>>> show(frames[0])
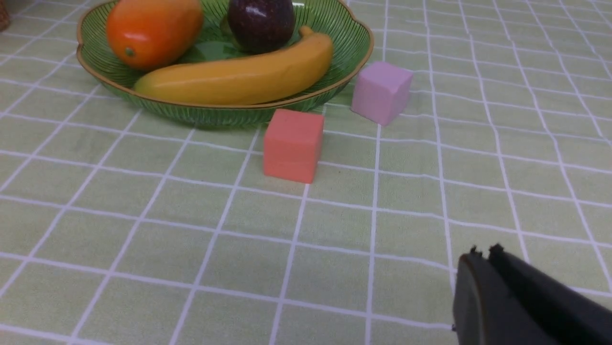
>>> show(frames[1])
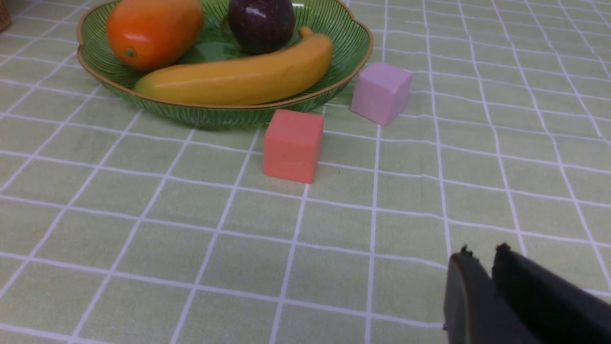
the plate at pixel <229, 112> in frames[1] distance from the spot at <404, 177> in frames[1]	13.3 cm
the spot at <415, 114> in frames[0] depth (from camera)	37.3 cm
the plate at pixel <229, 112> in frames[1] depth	30.7 cm
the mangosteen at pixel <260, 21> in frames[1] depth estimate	37.5 cm
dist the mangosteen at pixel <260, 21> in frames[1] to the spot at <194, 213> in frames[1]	18.9 cm
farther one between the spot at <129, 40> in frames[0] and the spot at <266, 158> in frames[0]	the spot at <129, 40> in frames[0]
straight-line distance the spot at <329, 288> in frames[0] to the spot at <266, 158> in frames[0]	9.9 cm
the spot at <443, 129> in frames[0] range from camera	35.8 cm
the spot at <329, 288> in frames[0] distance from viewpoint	24.0 cm
